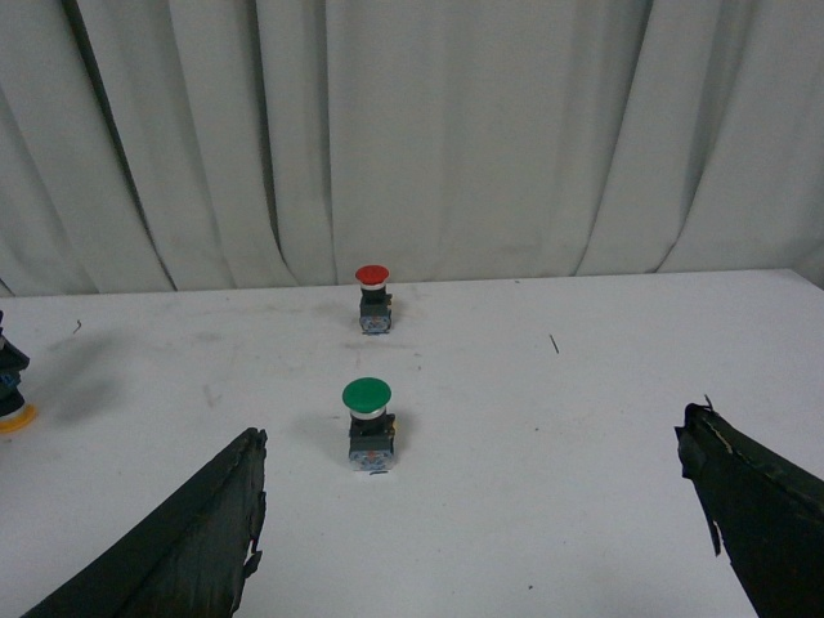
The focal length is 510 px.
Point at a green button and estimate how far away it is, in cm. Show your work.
Position in the image: (367, 395)
Edge pixels: (343, 395), (390, 395)
Size in the image = 390 - 343 = 47 px
Real size: about 3.7 cm
Distance = focal length * real size / size in the image = 510 * 3.7 / 47 = 40.1 cm
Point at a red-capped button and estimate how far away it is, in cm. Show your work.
Position in the image: (370, 276)
Edge pixels: (355, 275), (388, 275)
Size in the image = 388 - 355 = 33 px
Real size: about 3.6 cm
Distance = focal length * real size / size in the image = 510 * 3.6 / 33 = 55.6 cm
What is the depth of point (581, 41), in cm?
53.8
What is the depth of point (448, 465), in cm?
43.3
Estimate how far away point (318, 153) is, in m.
0.598
